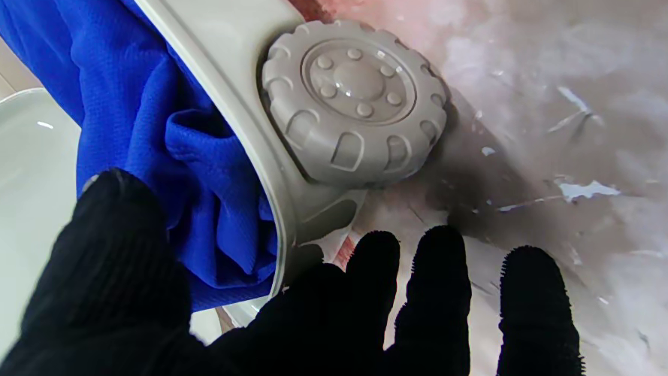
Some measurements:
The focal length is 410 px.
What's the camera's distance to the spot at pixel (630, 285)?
Approx. 13.1 cm.
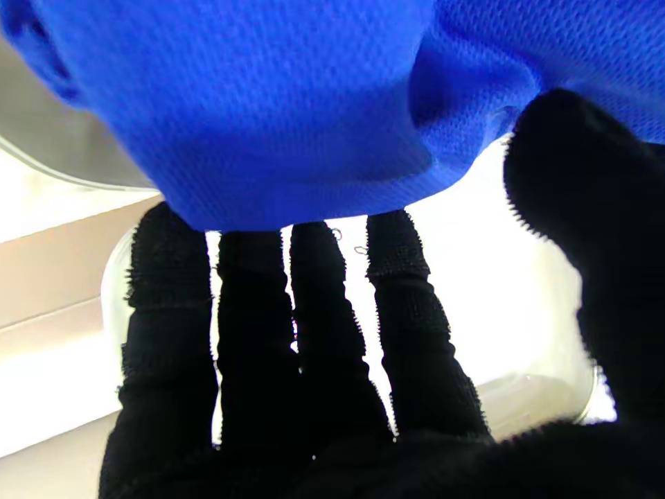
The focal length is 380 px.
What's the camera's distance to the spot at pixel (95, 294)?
Approx. 27.8 cm.
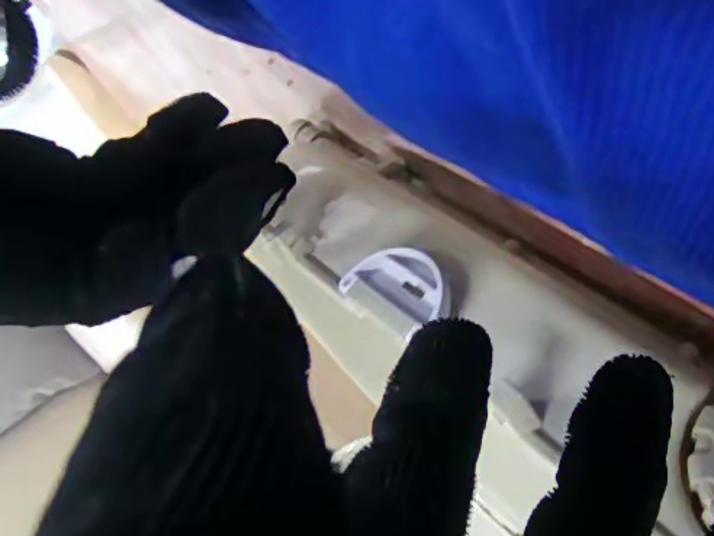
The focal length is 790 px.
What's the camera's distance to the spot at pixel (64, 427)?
Approx. 74.5 cm.
